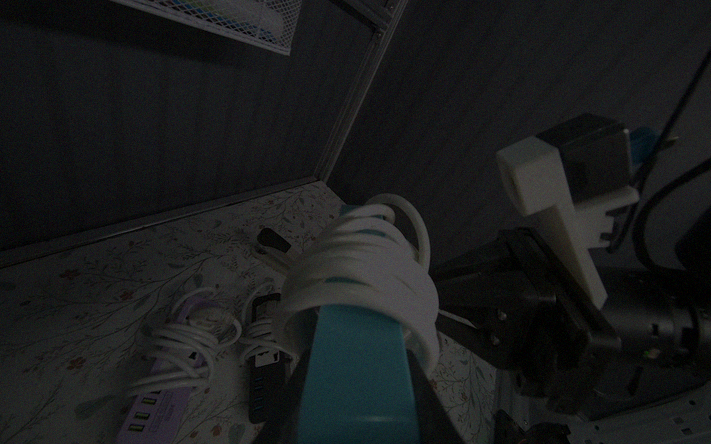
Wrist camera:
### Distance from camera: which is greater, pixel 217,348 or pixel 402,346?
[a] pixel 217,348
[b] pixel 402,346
a

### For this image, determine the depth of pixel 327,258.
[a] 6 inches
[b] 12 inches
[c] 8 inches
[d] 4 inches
d

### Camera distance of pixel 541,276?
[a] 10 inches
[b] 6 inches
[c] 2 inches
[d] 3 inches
b

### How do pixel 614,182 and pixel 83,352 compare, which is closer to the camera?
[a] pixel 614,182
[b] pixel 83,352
a

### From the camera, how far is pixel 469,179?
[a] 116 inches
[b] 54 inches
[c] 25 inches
c

